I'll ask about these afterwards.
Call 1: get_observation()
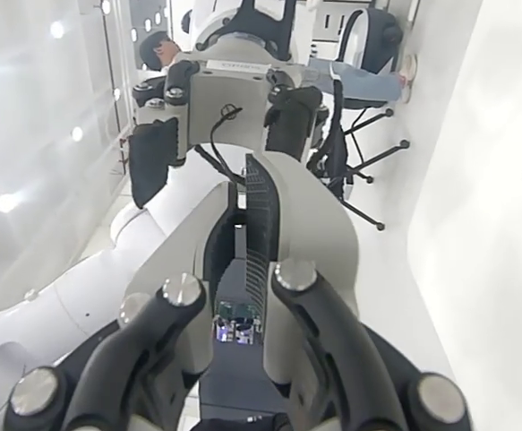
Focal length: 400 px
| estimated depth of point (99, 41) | 5.68 meters |
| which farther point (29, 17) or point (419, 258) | point (29, 17) |
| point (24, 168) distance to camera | 4.69 meters |
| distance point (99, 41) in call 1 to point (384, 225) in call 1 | 5.15 meters |
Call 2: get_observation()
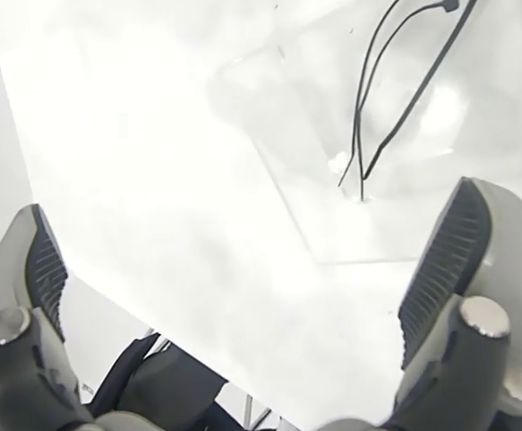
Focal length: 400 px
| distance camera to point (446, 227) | 0.10 meters |
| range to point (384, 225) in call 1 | 2.84 meters |
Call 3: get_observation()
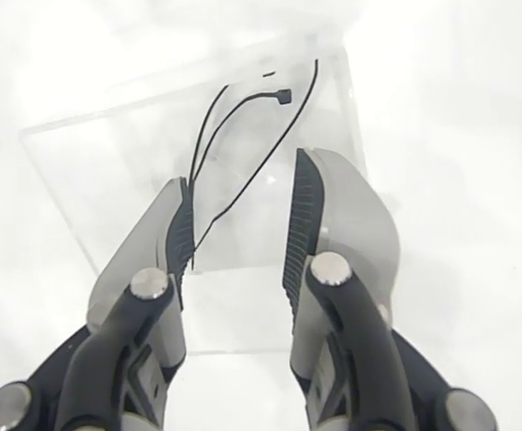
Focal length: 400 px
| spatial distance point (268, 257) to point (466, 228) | 0.08 meters |
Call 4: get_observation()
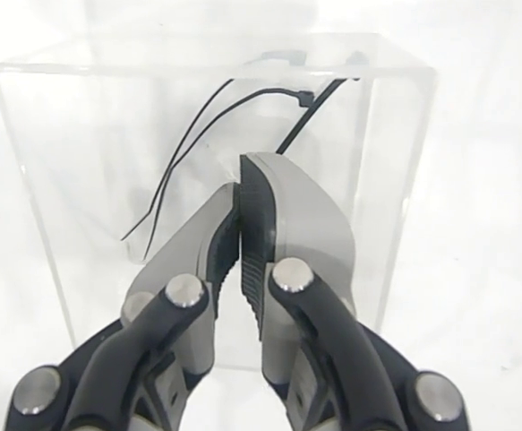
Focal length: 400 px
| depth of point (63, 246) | 0.17 meters |
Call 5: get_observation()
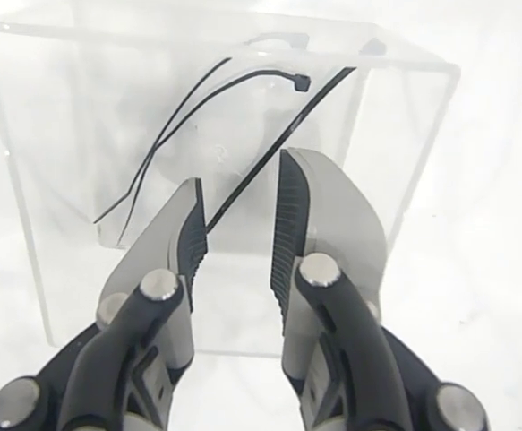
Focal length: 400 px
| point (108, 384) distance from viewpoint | 0.07 meters |
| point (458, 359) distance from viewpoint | 0.21 meters |
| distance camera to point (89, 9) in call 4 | 0.11 meters |
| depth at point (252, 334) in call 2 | 0.32 meters |
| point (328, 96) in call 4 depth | 0.12 meters |
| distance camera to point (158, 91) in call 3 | 0.14 meters |
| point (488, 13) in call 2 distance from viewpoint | 0.13 meters |
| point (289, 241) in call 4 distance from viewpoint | 0.10 meters |
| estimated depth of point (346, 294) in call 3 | 0.08 meters |
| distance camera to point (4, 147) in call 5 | 0.13 meters |
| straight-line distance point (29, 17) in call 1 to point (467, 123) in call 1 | 5.63 meters |
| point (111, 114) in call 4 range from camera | 0.13 meters |
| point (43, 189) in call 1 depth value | 5.04 meters |
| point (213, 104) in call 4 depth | 0.13 meters |
